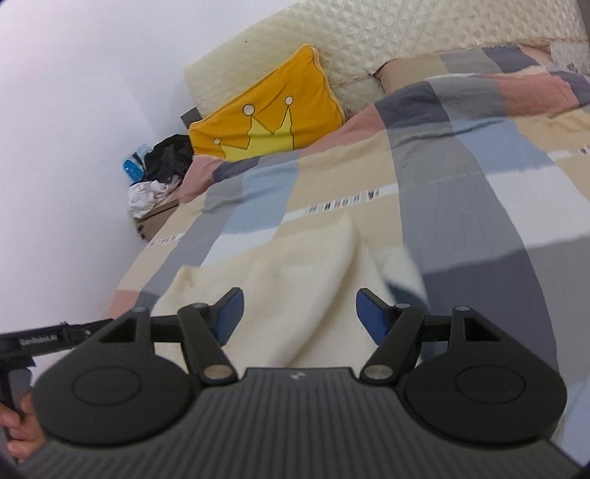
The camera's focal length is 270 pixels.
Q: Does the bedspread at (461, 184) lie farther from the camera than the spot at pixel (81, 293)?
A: No
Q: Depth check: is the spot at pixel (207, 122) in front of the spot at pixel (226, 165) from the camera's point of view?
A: No
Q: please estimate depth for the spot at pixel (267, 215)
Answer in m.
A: I'd estimate 0.628 m.
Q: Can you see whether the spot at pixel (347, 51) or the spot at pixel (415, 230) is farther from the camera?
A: The spot at pixel (347, 51) is further away.
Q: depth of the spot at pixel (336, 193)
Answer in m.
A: Maybe 0.572 m.
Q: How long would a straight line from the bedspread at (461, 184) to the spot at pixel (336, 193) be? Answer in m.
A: I'd say 0.258 m.
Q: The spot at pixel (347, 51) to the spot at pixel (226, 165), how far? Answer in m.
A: Roughly 0.601 m in a straight line.
